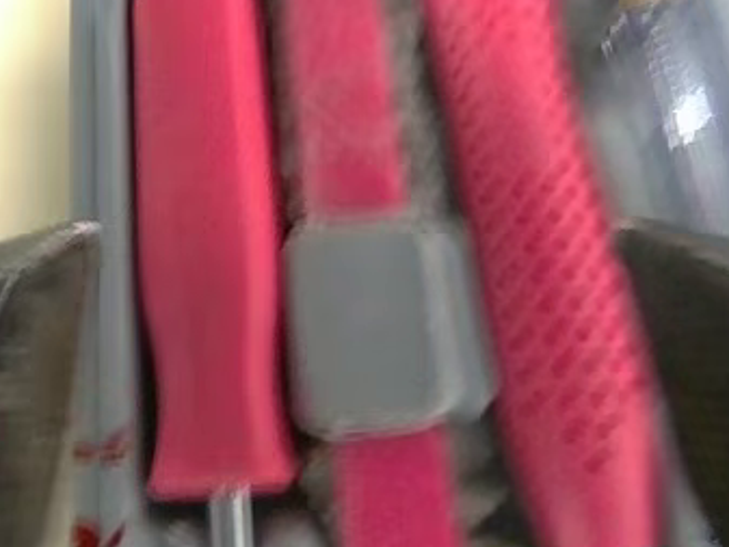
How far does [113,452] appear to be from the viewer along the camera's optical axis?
119 millimetres

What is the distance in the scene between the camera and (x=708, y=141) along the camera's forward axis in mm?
147

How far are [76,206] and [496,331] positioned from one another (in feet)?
0.230

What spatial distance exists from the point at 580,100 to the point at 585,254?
0.032m

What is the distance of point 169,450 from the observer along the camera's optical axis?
0.390 feet

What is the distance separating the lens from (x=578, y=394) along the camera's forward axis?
12.8cm

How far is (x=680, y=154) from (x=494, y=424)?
58 mm

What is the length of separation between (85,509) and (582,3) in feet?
0.395

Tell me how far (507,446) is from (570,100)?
58mm

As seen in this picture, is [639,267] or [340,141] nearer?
[639,267]

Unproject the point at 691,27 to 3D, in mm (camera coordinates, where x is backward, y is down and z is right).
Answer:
(-152, -44, 58)

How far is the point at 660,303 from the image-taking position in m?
0.092

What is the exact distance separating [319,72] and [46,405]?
80 millimetres

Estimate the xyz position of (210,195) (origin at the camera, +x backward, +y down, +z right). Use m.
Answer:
(-0.126, -0.012, -0.024)

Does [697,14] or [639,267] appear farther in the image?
[697,14]

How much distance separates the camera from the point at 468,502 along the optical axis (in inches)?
4.97

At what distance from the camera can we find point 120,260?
0.126 m

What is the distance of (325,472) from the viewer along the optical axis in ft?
0.407

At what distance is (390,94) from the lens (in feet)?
0.460

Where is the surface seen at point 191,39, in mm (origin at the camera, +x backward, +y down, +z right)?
(-132, -38, -28)
